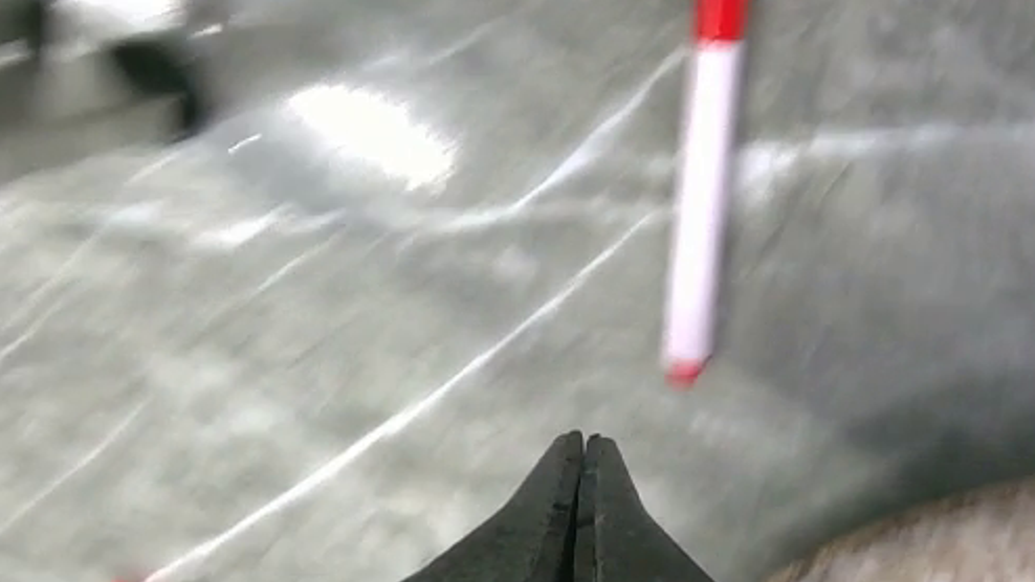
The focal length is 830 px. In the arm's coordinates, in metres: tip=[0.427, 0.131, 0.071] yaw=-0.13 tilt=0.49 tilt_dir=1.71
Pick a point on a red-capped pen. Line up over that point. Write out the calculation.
Red-capped pen: pixel (698, 170)
Spot straight below the gripper: (620, 355)
Gap right in the image ≈ 0.016 m
Gap up in the image ≈ 0.044 m
Image right, in the arm's axes = (cos(yaw), sin(yaw)) = (cos(-0.13), sin(-0.13)) = (0.992, -0.130)
Image up, in the arm's axes = (-sin(yaw), cos(yaw)) = (0.130, 0.992)
Move = gap right * image right + gap up * image up = 0.016 * (0.992, -0.130) + 0.044 * (0.130, 0.992) = (0.022, 0.042) m
New position = tip + move = (0.427, 0.131) + (0.022, 0.042) = (0.449, 0.173) m
Length of the move = sqrt(0.022^2 + 0.042^2) = 0.047 m
Already lined up (within 0.02 m)? 0.047 >= 0.02, so no
